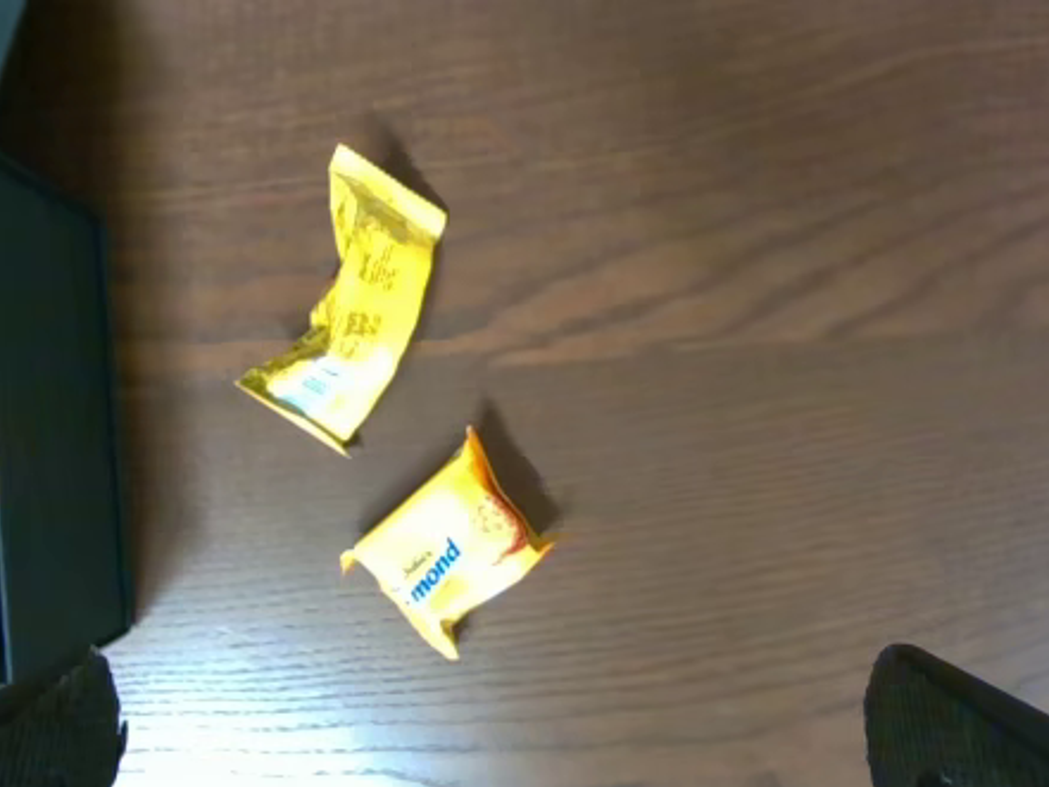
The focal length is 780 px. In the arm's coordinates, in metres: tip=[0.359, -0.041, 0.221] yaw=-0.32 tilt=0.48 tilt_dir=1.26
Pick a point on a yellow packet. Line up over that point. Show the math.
Yellow packet: pixel (322, 383)
Spot straight below the gripper: (483, 542)
Offset right in the picture ~ -0.062 m
Offset up in the picture ~ 0.060 m
Picture right, in the arm's axes = (cos(yaw), sin(yaw)) = (cos(-0.32), sin(-0.32)) = (0.949, -0.315)
Picture up, in the arm's axes = (-sin(yaw), cos(yaw)) = (0.315, 0.949)
Move = offset right * picture right + offset up * picture up = -0.062 * (0.949, -0.315) + 0.060 * (0.315, 0.949) = (-0.040, 0.076) m
Target = tip + move = (0.359, -0.041) + (-0.040, 0.076) = (0.319, 0.035) m
Length of the move = sqrt((-0.040)**2 + 0.076**2) = 0.086 m
Lined up before the move (within 0.02 m)? 0.086 >= 0.02, so no
